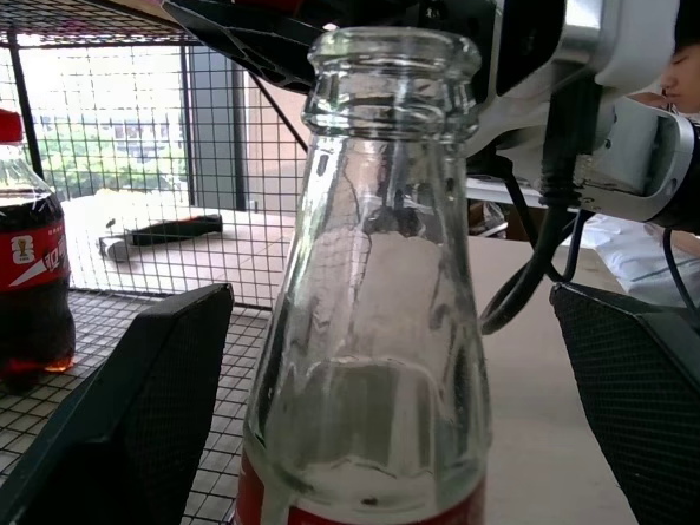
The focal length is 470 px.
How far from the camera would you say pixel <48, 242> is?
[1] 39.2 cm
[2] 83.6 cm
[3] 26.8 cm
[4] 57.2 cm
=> 3
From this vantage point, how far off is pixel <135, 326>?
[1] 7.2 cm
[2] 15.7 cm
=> 1
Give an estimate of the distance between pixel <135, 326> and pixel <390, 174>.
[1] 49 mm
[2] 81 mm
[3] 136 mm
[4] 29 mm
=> 1
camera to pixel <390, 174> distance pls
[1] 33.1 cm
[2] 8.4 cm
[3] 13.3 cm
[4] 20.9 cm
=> 2
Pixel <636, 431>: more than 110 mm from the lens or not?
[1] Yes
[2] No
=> 2
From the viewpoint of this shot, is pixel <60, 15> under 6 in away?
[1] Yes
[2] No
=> 2
